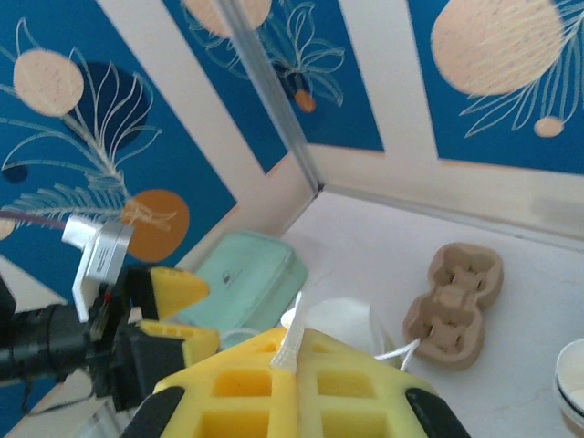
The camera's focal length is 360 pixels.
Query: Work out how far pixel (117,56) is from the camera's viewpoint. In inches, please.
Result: 25.9 in
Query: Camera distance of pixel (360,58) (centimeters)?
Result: 66.9 cm
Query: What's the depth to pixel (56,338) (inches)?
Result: 11.0 in
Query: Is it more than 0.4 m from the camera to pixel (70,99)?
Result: yes
